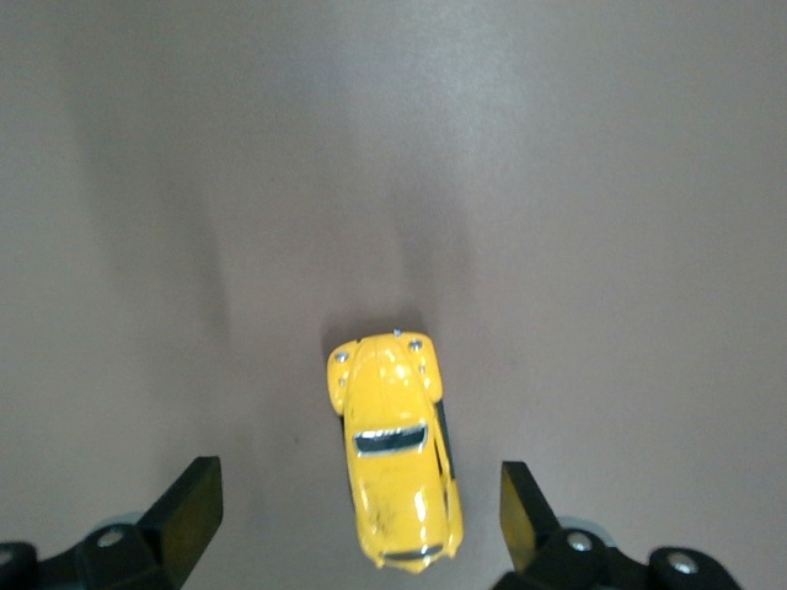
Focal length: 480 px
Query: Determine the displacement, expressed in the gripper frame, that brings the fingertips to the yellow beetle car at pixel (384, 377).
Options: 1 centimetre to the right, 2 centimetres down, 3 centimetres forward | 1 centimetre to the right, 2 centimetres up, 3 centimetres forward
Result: 1 centimetre to the right, 2 centimetres up, 3 centimetres forward
